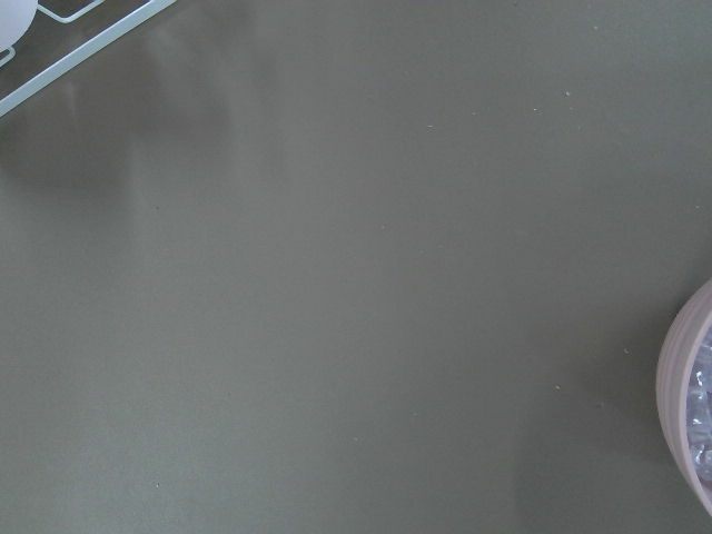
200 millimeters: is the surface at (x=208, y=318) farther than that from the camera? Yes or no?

yes

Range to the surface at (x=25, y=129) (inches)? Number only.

15.7

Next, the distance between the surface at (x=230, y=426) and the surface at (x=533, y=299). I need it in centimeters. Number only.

24.6

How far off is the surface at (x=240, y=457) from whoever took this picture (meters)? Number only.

0.396

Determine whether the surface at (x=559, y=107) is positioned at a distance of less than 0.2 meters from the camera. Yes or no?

no

